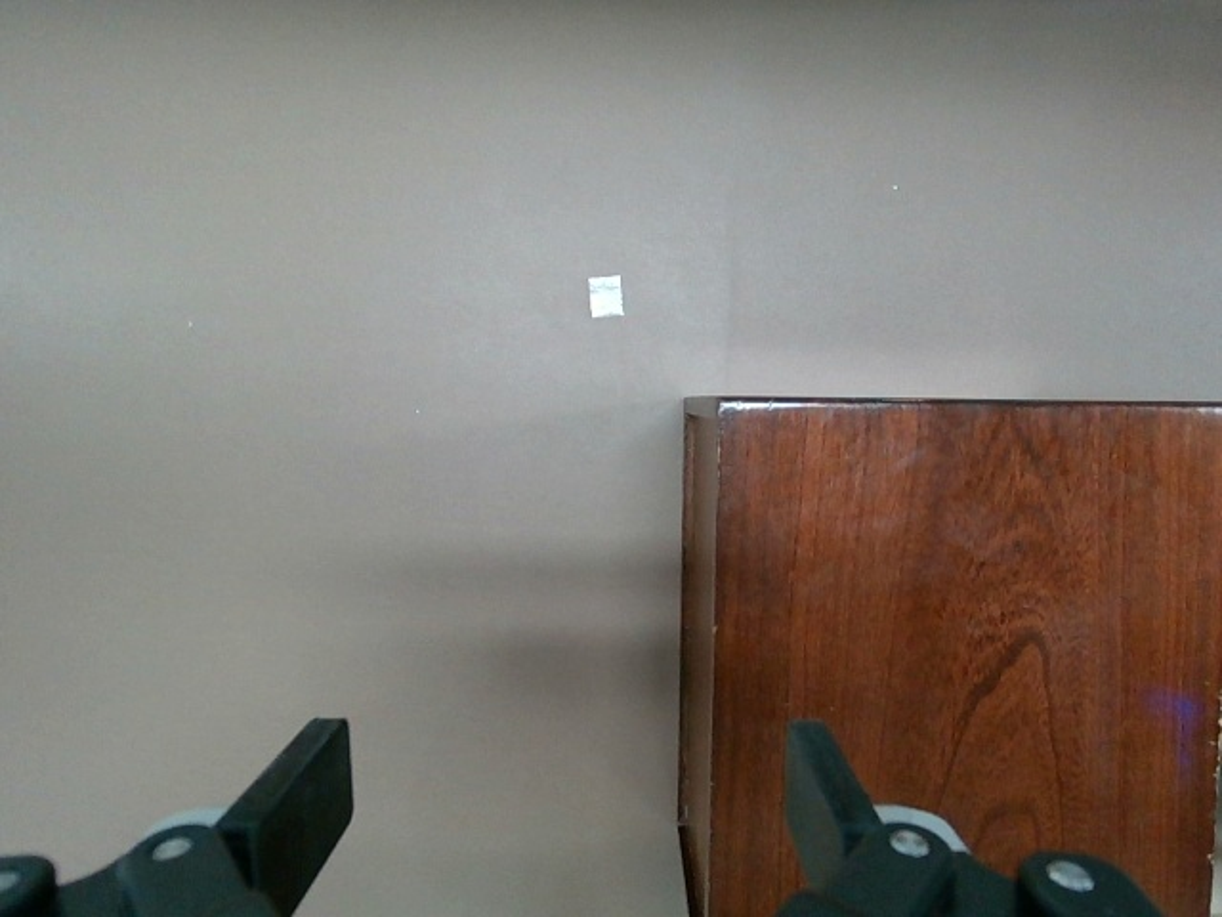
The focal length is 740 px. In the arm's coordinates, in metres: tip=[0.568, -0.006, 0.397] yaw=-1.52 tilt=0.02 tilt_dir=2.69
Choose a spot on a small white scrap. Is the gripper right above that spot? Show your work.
Small white scrap: at (604, 287)
Going straight down, the gripper lands at: (610, 490)
Offset right in the image ≈ -0.001 m
Offset up in the image ≈ 0.152 m
Image right, in the arm's axes = (cos(yaw), sin(yaw)) = (cos(-1.52), sin(-1.52)) = (0.051, -0.999)
Image up, in the arm's axes = (-sin(yaw), cos(yaw)) = (0.999, 0.051)
Move = offset right × image right + offset up × image up = -0.001 × (0.051, -0.999) + 0.152 × (0.999, 0.051) = (0.152, 0.009) m
Goal = tip + move = (0.568, -0.006) + (0.152, 0.009) = (0.720, 0.003) m
Distance to move = √(0.152² + 0.009²) = 0.152 m
Lined up (within 0.02 m)? 0.152 ≥ 0.02, so no
